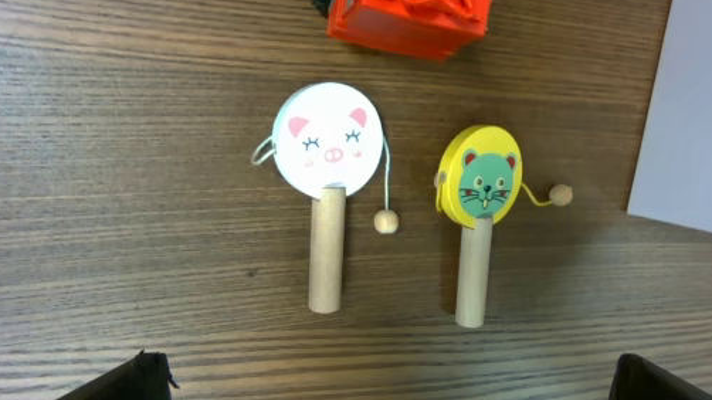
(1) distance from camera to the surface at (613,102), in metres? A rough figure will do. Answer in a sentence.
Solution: I'd say 0.25 m.
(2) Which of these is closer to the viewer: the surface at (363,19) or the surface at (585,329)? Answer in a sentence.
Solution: The surface at (363,19) is closest.
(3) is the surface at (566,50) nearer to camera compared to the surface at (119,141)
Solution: no
